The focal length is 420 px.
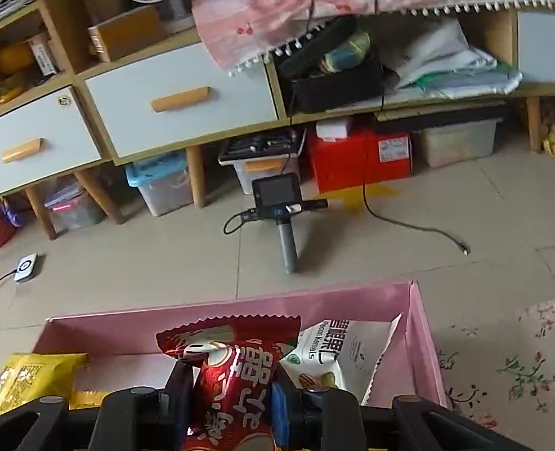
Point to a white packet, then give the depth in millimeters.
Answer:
[347, 353], 193 millimeters

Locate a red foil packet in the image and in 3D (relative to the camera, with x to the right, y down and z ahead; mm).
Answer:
[231,414], at (-12, 53, 109)

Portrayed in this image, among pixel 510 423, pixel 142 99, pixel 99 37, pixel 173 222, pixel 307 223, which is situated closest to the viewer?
pixel 510 423

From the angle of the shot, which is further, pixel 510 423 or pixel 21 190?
pixel 21 190

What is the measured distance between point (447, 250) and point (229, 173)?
1.851 feet

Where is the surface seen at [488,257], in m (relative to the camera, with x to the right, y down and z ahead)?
(0.401, 0.050, 0.718)

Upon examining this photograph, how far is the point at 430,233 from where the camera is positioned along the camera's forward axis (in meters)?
0.795

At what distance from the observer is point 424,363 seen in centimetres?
19.7

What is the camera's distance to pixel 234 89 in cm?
80.3

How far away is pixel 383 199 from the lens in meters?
0.900

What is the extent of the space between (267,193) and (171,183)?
32.8cm

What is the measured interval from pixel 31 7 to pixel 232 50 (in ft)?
1.380

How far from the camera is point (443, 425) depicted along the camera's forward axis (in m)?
0.077

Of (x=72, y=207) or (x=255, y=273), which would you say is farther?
(x=72, y=207)

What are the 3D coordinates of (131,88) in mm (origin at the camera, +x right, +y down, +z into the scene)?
(-286, -284, 779)

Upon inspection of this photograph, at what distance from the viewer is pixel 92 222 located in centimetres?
104.1

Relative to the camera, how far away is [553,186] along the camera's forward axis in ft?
2.730

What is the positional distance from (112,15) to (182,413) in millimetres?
931

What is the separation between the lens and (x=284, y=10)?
0.721 metres
